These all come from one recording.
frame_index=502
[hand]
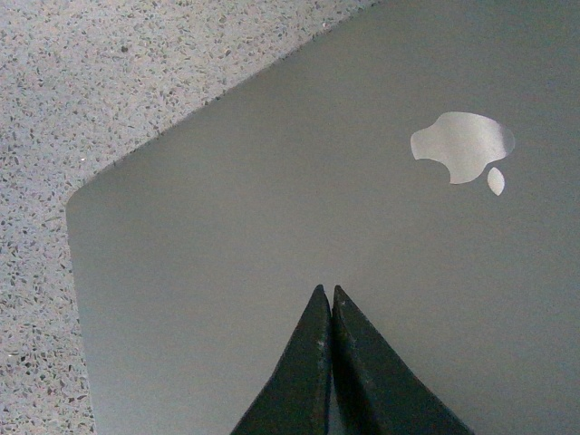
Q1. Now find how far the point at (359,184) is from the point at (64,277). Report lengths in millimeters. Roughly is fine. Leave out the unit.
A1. 155

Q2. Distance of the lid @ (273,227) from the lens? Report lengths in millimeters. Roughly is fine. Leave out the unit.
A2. 172

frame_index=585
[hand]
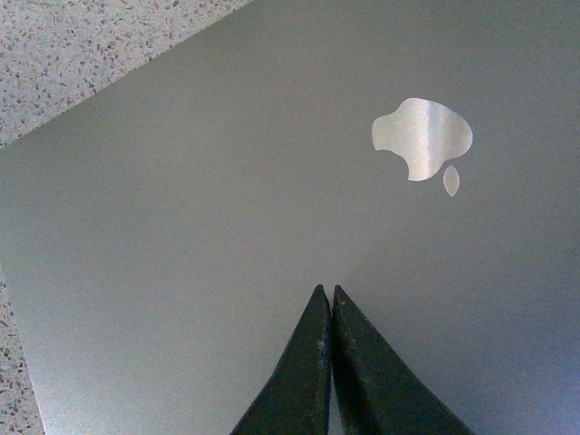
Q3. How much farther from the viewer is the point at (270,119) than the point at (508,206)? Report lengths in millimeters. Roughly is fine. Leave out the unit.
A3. 29

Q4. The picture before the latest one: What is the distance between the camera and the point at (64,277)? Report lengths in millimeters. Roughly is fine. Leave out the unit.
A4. 182

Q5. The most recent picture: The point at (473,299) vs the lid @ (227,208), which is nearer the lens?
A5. point at (473,299)

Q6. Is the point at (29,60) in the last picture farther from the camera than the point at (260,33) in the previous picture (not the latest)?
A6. nope

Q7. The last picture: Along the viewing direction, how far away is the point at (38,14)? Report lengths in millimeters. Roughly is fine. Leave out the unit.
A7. 176

